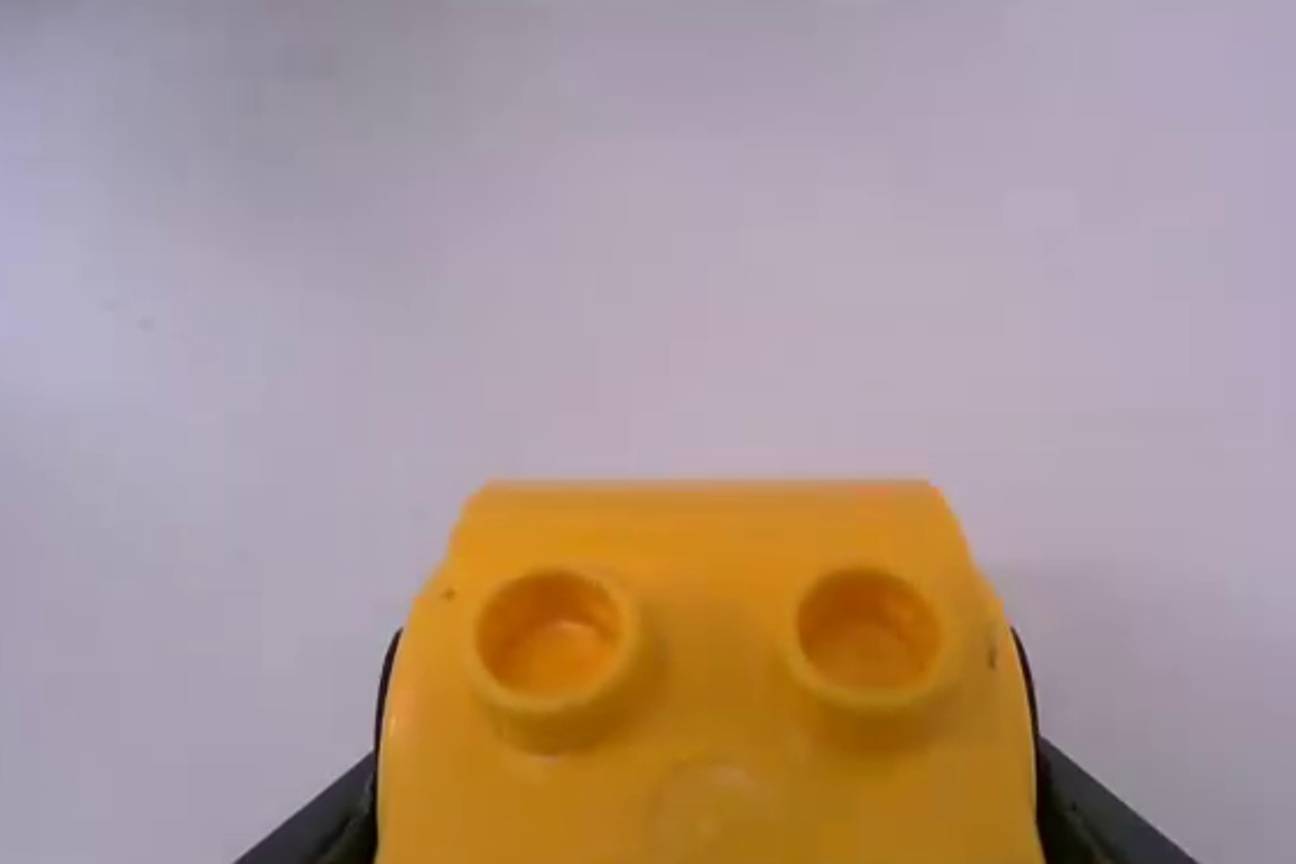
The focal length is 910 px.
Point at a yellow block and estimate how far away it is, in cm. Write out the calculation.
Pixel: (719, 705)
Opposite edges: (381, 743), (1032, 743)
Apparent size = 1032 - 381 = 651 px
Actual size ≈ 5.3 cm
Depth = focal length * actual size / apparent size = 910 * 5.3 / 651 = 7.4 cm
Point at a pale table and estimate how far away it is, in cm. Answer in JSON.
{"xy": [708, 218], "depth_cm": 16.1}
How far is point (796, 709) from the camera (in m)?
0.070
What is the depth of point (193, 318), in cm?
16.3
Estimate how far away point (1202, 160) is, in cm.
15.5
